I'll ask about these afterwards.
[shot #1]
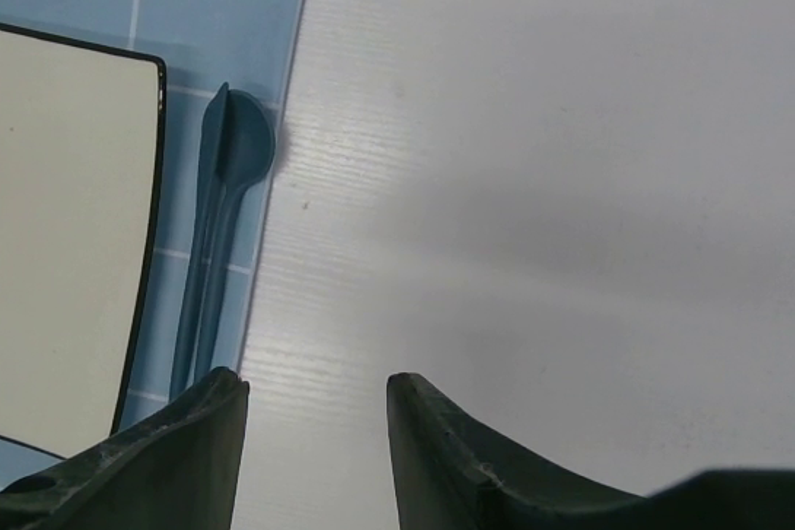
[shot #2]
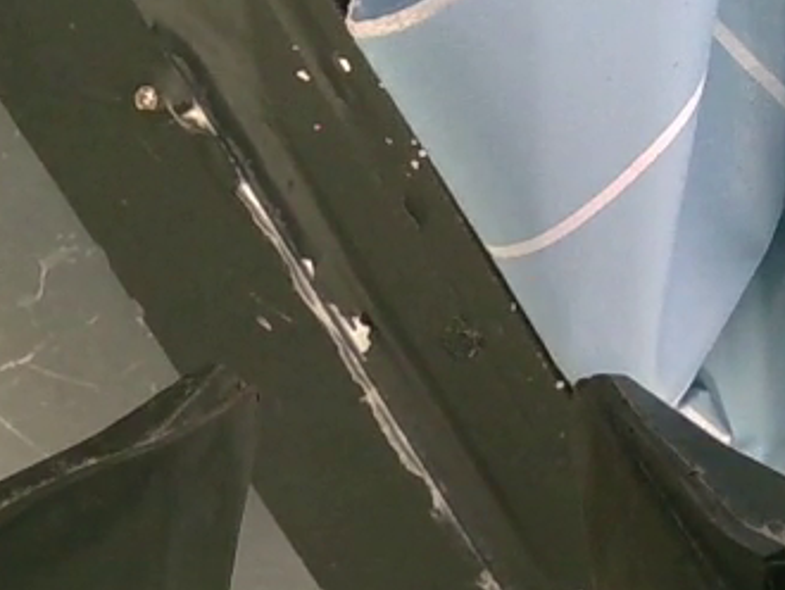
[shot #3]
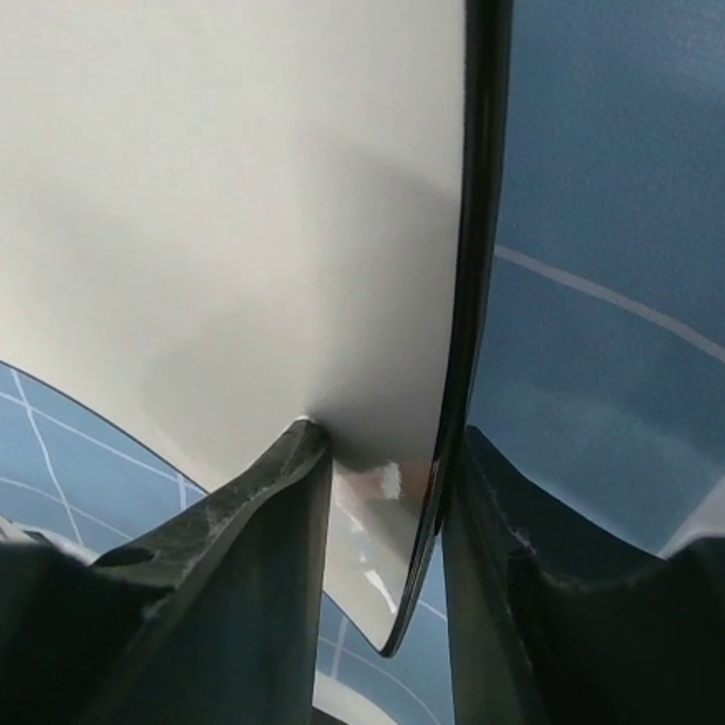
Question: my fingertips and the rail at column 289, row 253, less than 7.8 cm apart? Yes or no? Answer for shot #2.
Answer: No.

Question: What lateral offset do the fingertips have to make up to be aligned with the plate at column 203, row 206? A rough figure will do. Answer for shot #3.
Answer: 4 cm to the left, more or less.

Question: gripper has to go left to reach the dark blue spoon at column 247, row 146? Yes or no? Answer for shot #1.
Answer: Yes.

